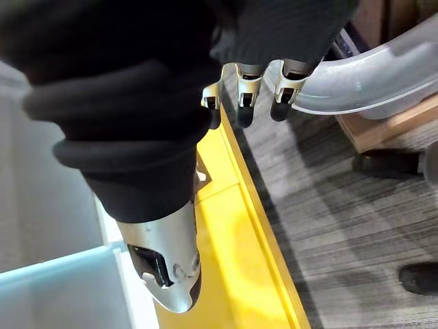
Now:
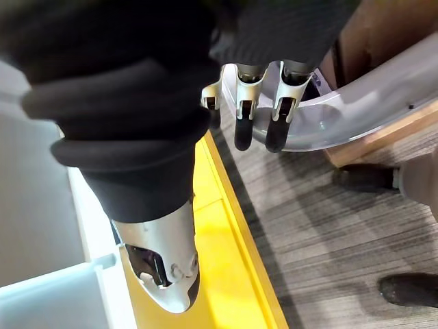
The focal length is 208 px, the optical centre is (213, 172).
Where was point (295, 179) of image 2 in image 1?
[314, 165]
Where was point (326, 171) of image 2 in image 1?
[347, 157]
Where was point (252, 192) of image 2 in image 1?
[268, 180]
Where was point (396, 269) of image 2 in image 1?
[417, 258]
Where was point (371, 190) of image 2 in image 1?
[395, 176]
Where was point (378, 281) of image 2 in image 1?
[398, 269]
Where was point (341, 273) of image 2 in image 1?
[359, 261]
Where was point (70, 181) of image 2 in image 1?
hidden
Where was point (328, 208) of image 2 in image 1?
[348, 195]
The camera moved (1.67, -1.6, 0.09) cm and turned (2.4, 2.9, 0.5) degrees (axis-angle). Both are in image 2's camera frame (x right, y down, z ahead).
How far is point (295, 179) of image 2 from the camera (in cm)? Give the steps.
In image 1: (314, 165)
Lens distortion: small
Corrected for the turn = (314, 165) rotated by (-2.4, -2.9, -0.5) degrees = (301, 173)
Shift in x = 301 - 295 = 6 px, too small to triangulate
Depth ≈ 60.8 cm
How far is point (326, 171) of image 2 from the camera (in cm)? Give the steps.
In image 1: (347, 157)
Lens distortion: small
Corrected for the turn = (347, 157) rotated by (-2.4, -2.9, -0.5) degrees = (332, 165)
Shift in x = 332 - 326 = 6 px, too small to triangulate
Depth ≈ 56.5 cm
